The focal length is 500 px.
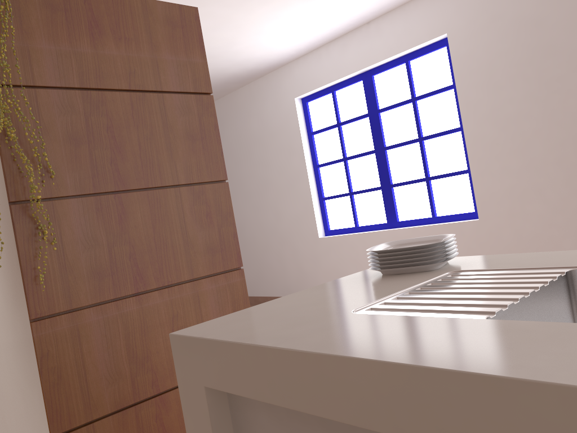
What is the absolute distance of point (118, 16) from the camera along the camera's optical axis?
2005 mm

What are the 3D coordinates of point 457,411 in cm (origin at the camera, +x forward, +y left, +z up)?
(57, -19, -22)

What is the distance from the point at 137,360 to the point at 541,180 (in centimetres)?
287

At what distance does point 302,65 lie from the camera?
4.91m

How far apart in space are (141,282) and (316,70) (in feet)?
11.1

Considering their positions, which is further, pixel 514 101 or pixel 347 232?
pixel 347 232

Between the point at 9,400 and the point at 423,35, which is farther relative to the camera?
the point at 423,35

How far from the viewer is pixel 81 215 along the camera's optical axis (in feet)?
5.98

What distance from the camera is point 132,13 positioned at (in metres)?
2.05

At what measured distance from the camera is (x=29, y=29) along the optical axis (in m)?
1.77

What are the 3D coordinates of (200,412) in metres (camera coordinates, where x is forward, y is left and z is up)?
(1.01, 0.18, -0.40)

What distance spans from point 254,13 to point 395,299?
316cm

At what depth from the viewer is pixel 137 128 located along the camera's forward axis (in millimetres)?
2005

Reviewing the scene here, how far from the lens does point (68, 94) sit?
184cm

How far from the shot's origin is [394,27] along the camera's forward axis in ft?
13.5

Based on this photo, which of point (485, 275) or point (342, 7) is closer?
point (485, 275)

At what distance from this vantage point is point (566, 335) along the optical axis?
24.4 inches

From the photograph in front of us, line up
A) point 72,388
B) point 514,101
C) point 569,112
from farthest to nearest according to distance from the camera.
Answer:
1. point 514,101
2. point 569,112
3. point 72,388

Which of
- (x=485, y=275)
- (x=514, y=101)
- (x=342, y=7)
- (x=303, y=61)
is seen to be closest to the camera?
(x=485, y=275)

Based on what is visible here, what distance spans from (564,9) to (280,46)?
2.26 metres

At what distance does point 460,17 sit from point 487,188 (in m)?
1.28

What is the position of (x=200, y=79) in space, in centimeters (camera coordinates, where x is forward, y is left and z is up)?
(223, 39, 61)

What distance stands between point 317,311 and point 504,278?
0.40m
